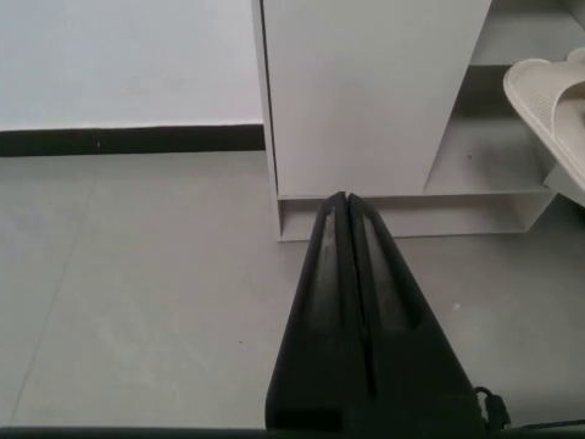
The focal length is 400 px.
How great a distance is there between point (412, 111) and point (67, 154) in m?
0.826

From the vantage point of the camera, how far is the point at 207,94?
2.878 ft

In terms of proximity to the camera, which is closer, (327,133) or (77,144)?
(327,133)

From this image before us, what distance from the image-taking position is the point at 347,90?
21.59 inches

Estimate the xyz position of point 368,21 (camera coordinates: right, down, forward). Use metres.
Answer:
(0.091, -0.238, 0.471)

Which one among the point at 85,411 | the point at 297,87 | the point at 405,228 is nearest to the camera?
the point at 297,87

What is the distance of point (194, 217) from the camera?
89.1cm

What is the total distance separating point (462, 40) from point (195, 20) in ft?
1.637

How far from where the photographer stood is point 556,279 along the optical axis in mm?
804

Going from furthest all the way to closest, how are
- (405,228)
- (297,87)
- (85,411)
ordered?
(405,228) → (85,411) → (297,87)

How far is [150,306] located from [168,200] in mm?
256

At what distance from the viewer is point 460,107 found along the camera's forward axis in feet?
2.774

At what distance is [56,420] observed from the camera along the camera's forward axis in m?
0.644

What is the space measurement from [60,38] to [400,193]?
712mm

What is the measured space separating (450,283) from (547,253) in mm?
249

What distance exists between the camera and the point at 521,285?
79.7cm

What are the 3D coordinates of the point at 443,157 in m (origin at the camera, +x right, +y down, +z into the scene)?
(0.302, -0.124, 0.778)

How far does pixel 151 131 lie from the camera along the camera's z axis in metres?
0.940

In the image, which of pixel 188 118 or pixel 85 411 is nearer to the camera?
pixel 85 411

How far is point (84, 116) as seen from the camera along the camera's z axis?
0.913 m

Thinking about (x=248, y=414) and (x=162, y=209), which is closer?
(x=248, y=414)

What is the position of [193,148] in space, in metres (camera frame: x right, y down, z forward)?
(-0.243, -0.174, 0.982)

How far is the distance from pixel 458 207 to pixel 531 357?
34.2 cm
